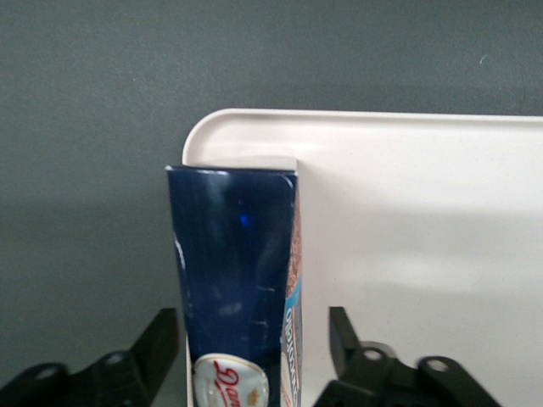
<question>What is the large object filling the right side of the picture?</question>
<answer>It is a smooth white tray with rounded corners.</answer>
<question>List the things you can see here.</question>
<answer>white tray, dark blue box, black gripper fingers, grey surface</answer>
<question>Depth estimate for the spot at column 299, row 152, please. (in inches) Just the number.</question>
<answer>7.2</answer>
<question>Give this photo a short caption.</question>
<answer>Robot gripper over a dark blue box</answer>
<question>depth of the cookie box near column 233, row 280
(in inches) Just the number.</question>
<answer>4.6</answer>
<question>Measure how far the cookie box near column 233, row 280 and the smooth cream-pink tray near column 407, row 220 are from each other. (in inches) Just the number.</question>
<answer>4.4</answer>
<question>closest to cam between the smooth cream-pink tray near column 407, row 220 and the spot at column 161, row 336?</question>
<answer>spot at column 161, row 336</answer>
